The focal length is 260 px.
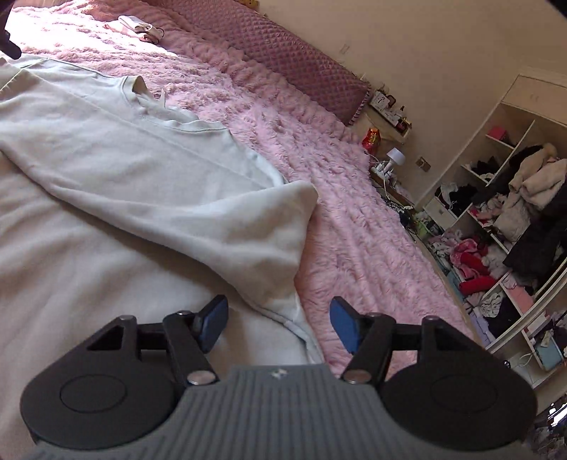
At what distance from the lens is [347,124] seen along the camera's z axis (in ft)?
5.833

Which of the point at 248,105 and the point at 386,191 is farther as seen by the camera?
the point at 386,191

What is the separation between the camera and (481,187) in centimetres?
197.7

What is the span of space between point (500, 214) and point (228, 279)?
2190 millimetres

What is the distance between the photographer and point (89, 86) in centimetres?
22.2

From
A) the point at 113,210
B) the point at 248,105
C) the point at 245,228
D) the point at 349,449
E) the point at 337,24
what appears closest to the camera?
the point at 349,449

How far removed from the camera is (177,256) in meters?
0.148

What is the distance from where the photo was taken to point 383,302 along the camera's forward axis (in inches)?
10.82

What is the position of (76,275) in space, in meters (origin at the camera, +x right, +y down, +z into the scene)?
(-0.096, 0.018, 0.096)

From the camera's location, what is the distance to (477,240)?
1745 mm

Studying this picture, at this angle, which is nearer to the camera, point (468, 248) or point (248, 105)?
point (248, 105)

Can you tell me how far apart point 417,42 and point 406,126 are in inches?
32.44

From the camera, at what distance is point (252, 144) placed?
0.393 m

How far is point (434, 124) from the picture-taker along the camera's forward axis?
6.562 feet

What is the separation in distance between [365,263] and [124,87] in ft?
1.281

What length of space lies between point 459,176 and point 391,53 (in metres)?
1.401

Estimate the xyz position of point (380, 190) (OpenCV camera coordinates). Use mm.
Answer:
(523, -245, 1316)

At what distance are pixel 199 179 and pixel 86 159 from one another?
10.5 centimetres

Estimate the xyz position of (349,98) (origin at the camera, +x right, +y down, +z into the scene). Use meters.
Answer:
(0.492, -1.004, 1.687)

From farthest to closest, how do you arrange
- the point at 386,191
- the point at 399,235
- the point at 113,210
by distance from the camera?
the point at 386,191
the point at 399,235
the point at 113,210

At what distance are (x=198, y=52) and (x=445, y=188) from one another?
243.8cm

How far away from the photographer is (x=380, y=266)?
350 millimetres

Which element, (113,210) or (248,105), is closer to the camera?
(113,210)
